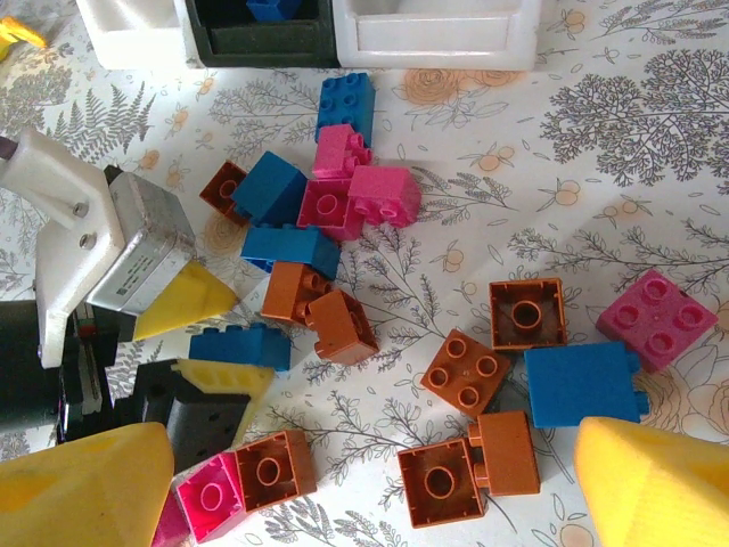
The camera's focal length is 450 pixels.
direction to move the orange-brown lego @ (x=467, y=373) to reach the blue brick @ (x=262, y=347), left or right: left
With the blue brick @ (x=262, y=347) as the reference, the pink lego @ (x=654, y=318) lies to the right in the picture.
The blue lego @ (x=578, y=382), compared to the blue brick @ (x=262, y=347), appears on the right side in the image.
